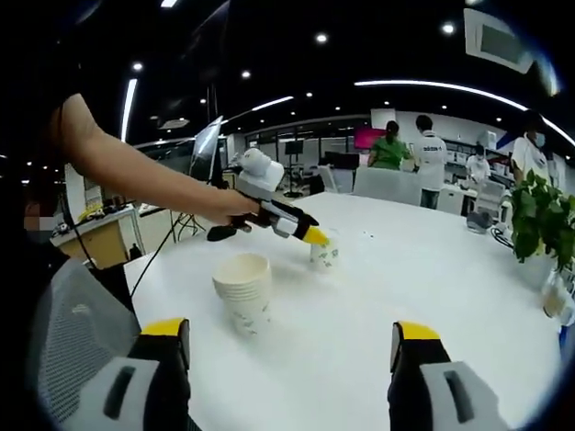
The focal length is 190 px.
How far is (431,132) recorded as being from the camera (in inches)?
62.85

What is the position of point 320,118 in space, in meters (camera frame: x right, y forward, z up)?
(0.936, 5.100, 2.863)

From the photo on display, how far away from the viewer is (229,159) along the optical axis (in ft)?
17.270

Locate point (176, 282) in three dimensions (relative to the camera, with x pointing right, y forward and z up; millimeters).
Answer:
(-248, 362, -145)

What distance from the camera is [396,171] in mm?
1031

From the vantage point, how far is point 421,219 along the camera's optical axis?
717 millimetres

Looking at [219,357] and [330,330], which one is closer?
[219,357]

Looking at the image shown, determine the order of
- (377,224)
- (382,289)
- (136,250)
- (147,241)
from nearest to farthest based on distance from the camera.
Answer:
(382,289) → (377,224) → (136,250) → (147,241)

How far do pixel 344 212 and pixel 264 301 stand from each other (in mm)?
690

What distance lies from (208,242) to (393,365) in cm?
59.6

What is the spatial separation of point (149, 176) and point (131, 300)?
0.273 metres

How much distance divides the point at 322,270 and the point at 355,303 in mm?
106

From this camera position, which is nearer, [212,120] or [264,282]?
[264,282]

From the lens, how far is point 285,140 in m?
5.382

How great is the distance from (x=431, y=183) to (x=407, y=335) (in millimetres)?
2381

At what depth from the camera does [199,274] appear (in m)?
0.399

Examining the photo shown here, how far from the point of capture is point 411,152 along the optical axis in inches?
74.76

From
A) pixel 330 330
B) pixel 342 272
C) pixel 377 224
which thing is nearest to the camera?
pixel 330 330

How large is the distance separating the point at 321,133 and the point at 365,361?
5.701 meters

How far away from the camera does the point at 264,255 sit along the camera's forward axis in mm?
480

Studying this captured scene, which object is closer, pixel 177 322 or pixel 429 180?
pixel 177 322

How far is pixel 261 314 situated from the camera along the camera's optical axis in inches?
8.41

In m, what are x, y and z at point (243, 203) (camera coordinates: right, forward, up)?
(-0.071, 0.310, 0.020)
